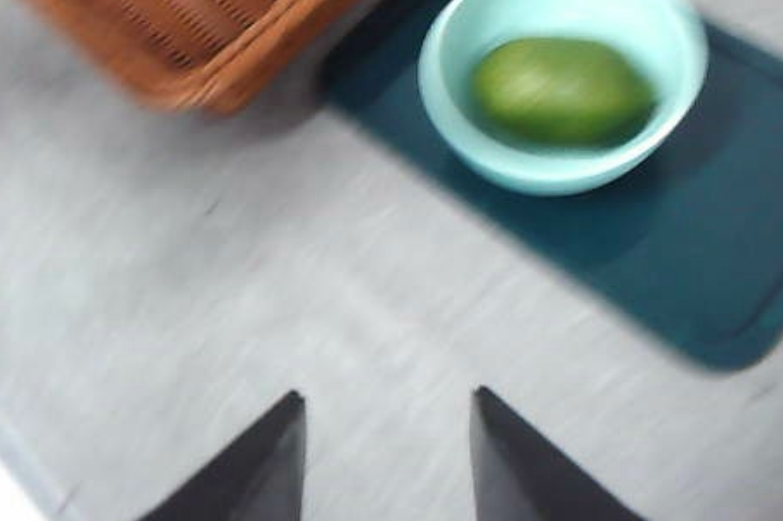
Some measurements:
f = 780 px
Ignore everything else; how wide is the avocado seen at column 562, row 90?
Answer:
About 4.9 centimeters.
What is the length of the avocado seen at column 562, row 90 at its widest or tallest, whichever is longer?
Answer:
About 8.5 centimeters.
